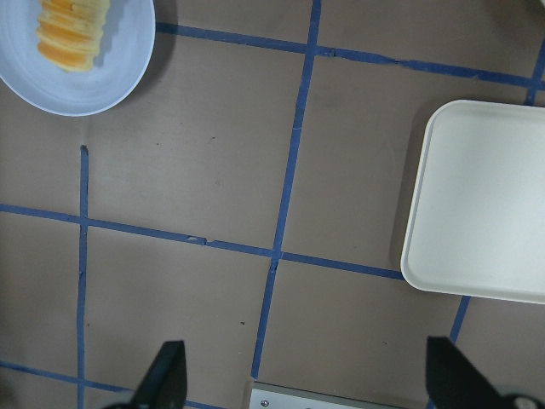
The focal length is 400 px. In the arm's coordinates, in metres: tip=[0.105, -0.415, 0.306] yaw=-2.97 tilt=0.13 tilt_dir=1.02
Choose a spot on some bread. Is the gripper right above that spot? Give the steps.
Bread: at (69, 31)
Where the gripper would land: (307, 199)
Error right in the image ≈ -0.235 m
Error up in the image ≈ 0.182 m
Image right, in the arm's axes = (cos(yaw), sin(yaw)) = (cos(-2.97), sin(-2.97)) = (-0.985, -0.171)
Image up, in the arm's axes = (-sin(yaw), cos(yaw)) = (0.171, -0.985)
Move = error right * image right + error up * image up = -0.235 * (-0.985, -0.171) + 0.182 * (0.171, -0.985) = (0.263, -0.139) m
Target = tip + move = (0.105, -0.415) + (0.263, -0.139) = (0.368, -0.554) m
Distance to move = sqrt(0.263^2 + (-0.139)^2) = 0.297 m
Lined up (within 0.02 m)? 0.297 >= 0.02, so no
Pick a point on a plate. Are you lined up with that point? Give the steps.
Plate: at (475, 234)
Where the gripper would land: (307, 199)
Error right in the image ≈ 0.194 m
Error up in the image ≈ -0.043 m
Image right, in the arm's axes = (cos(yaw), sin(yaw)) = (cos(-2.97), sin(-2.97)) = (-0.985, -0.171)
Image up, in the arm's axes = (-sin(yaw), cos(yaw)) = (0.171, -0.985)
Move = error right * image right + error up * image up = 0.194 * (-0.985, -0.171) + (-0.043) * (0.171, -0.985) = (-0.198, 0.009) m
Target = tip + move = (0.105, -0.415) + (-0.198, 0.009) = (-0.093, -0.406) m
Distance to move = sqrt((-0.198)^2 + 0.009^2) = 0.198 m
Lined up (within 0.02 m)? 0.198 >= 0.02, so no
